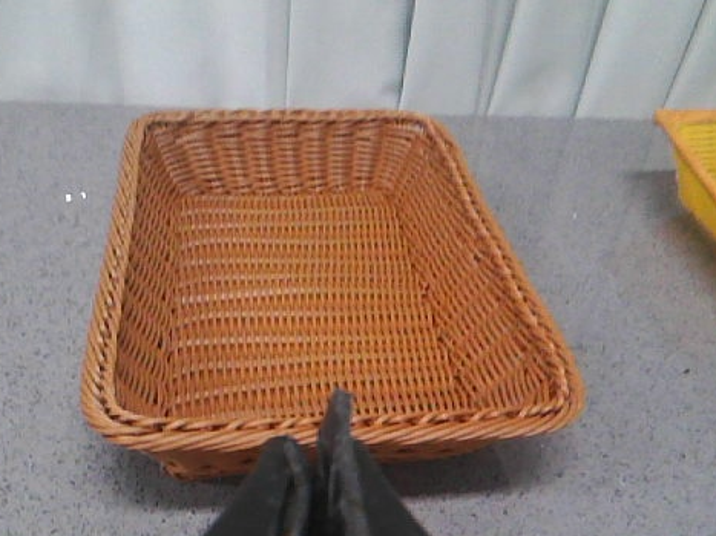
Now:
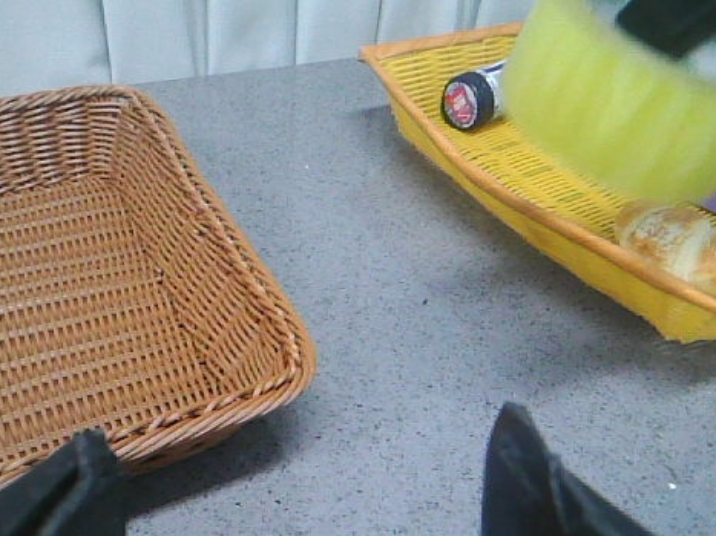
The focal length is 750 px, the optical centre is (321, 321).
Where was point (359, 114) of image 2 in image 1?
[636, 174]
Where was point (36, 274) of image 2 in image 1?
[318, 267]
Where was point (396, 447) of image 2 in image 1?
[639, 506]
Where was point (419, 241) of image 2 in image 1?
[686, 309]
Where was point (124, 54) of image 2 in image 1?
[417, 86]
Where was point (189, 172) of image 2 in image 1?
[473, 200]
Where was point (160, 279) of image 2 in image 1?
[424, 293]
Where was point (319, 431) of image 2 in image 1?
[561, 469]
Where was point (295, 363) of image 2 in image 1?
[563, 396]
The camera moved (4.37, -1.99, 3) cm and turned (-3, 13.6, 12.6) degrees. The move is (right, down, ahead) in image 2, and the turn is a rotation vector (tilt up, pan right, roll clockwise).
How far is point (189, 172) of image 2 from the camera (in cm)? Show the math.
Same point in image 1: (473, 200)
Lens distortion: small
With the camera's turn undone = (473, 200) rotated by (3, -13.6, -12.6) degrees = (261, 151)
Parallax in x = 261 - 189 = 72 px
Pixels from centre = 261 - 321 = -60 px
Depth = (focal length × move right - pixels from centre × move ahead) / parallax = (750 × 4.37 - (-60) × 3) / 72 = (3277.5 - (-180)) / 72 = 3457.5 / 72 = 48.0 cm
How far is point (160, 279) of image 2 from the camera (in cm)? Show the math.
Same point in image 1: (424, 293)
Lens distortion: small
With the camera's turn undone = (424, 293) rotated by (3, -13.6, -12.6) degrees = (234, 252)
Parallax in x = 234 - 160 = 74 px
Pixels from centre = 234 - 321 = -87 px
Depth = (focal length × move right - pixels from centre × move ahead) / parallax = (750 × 4.37 - (-87) × 3) / 74 = (3277.5 - (-261)) / 74 = 3538.5 / 74 = 47.8 cm
